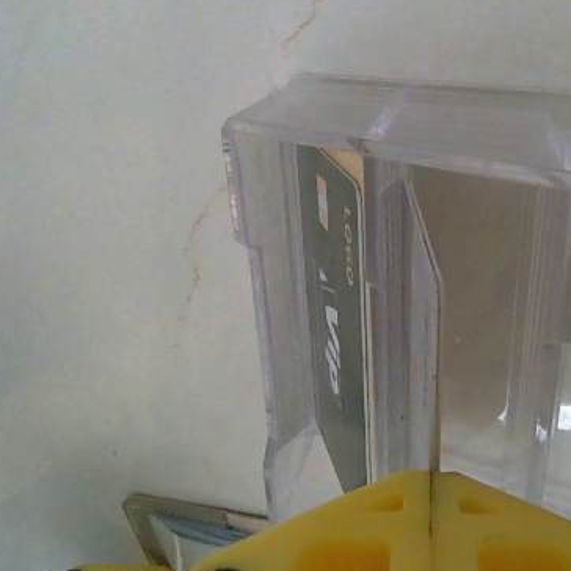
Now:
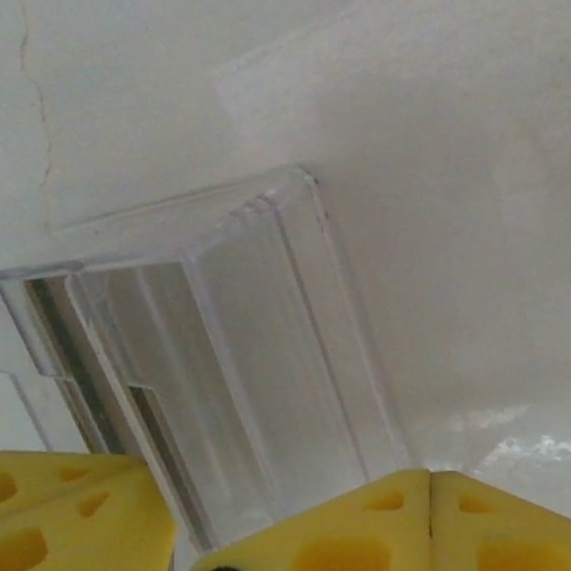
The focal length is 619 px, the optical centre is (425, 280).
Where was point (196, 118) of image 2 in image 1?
[566, 9]
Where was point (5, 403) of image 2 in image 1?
[128, 279]
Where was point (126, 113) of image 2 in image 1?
out of view
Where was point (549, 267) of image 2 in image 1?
out of view
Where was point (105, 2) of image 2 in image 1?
out of view
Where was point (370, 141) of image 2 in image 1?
out of view
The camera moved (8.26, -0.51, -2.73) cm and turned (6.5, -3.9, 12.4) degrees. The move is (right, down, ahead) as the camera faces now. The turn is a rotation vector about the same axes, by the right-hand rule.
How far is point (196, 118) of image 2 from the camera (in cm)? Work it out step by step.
Match in image 1: (566, 9)
Lens distortion: small
Corrected for the turn = (566, 9) rotated by (-6.5, 3.9, -12.4) degrees = (551, 58)
Disparity in x = 551 - 196 = 355 px
Pixels from centre = 551 - 425 = 126 px
Depth = (focal length * move right - pixels from centre * move ahead) / disparity = (619 * 8.26 - 126 * (-2.73)) / 355 = (5112.94 - (-343.98)) / 355 = 5456.92 / 355 = 15.4 cm
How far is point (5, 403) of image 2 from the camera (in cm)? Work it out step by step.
Match in image 1: (128, 279)
Lens distortion: small
Corrected for the turn = (128, 279) rotated by (-6.5, 3.9, -12.4) degrees = (189, 406)
Disparity in x = 189 - 5 = 184 px
Pixels from centre = 189 - 425 = -236 px
Depth = (focal length * move right - pixels from centre * move ahead) / disparity = (619 * 8.26 - (-236) * (-2.73)) / 184 = (5112.94 - 644.28) / 184 = 4468.66 / 184 = 24.3 cm
